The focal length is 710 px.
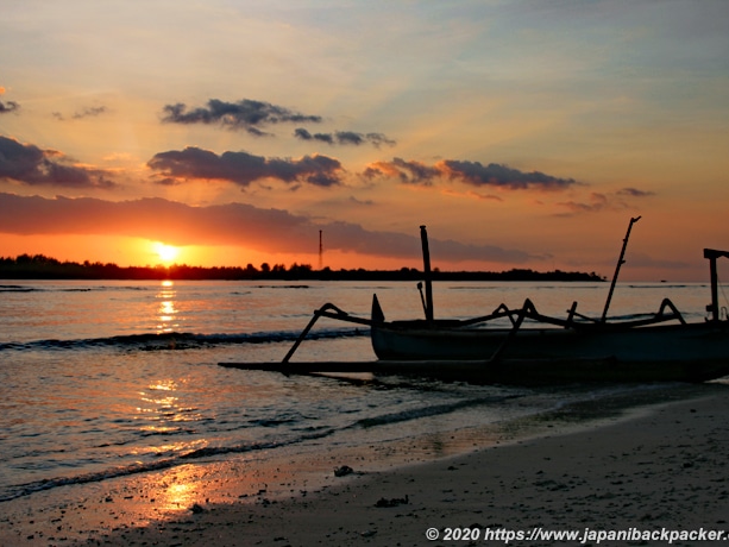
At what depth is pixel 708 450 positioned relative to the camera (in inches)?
328

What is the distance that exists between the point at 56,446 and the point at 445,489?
644 cm

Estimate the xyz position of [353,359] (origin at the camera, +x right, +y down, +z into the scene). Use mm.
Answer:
(-390, 3135, 25622)

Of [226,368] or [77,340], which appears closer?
[226,368]

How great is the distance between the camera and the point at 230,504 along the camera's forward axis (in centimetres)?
702

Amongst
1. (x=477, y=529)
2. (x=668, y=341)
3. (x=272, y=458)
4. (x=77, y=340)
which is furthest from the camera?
(x=77, y=340)

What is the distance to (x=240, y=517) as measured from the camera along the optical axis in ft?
21.4

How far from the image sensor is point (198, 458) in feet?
31.8

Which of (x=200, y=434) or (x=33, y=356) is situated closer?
(x=200, y=434)

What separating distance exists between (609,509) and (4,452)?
27.8 feet

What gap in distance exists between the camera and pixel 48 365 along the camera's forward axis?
76.0ft

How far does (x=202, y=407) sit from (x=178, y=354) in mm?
13185

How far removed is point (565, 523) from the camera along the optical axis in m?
5.59

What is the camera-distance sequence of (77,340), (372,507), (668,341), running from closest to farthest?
(372,507) → (668,341) → (77,340)

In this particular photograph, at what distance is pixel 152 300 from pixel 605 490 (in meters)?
66.9

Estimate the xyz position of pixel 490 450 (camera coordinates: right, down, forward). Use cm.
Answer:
(169, 237, 947)

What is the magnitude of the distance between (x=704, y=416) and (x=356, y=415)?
602cm

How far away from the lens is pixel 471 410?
13.9m

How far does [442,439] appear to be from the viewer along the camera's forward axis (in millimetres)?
10628

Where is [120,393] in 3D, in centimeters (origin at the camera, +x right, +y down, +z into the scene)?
(-589, 289, 1699)

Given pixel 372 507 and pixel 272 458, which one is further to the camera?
pixel 272 458

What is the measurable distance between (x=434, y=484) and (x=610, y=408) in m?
7.19

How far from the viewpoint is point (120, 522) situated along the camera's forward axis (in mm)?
6584
